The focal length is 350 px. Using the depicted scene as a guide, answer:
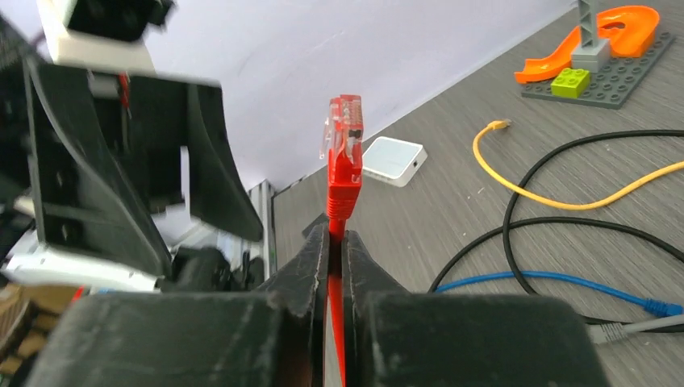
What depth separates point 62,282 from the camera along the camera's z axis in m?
0.44

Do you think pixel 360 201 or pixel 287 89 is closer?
pixel 360 201

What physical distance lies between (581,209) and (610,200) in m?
0.03

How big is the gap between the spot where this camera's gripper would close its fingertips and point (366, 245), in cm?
36.1

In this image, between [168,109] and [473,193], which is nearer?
[168,109]

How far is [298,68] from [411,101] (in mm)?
240

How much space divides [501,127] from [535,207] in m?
0.14

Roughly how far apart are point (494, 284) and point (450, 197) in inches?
5.47

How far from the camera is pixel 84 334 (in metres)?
0.03

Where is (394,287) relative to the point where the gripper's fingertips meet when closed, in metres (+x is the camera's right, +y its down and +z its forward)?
(0.015, 0.005, -0.066)

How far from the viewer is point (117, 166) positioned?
17.5 centimetres

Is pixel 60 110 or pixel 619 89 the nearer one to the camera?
pixel 60 110

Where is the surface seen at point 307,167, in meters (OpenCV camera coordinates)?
(-0.080, -0.060, 0.771)

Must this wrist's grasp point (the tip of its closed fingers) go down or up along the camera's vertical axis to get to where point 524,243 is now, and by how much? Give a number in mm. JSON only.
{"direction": "down", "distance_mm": 37}

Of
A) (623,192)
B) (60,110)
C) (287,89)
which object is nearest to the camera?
(60,110)

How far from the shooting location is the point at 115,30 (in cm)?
20.7

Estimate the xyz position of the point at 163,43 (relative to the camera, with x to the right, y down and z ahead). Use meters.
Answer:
(-0.294, -0.246, 0.563)

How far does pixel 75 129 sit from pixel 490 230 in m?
0.40

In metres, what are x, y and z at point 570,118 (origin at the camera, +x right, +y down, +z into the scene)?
(0.293, -0.098, 0.447)

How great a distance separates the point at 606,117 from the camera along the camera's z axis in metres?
0.42

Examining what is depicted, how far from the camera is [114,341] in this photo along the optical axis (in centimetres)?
3.2

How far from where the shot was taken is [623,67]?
437 millimetres

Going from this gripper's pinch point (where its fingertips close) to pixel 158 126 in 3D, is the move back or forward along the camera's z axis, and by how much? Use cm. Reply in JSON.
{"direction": "forward", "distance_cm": 7.7}

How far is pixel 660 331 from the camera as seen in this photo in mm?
269

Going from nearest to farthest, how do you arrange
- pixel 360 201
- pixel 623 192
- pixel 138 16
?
pixel 138 16 < pixel 623 192 < pixel 360 201

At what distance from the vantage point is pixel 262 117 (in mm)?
678
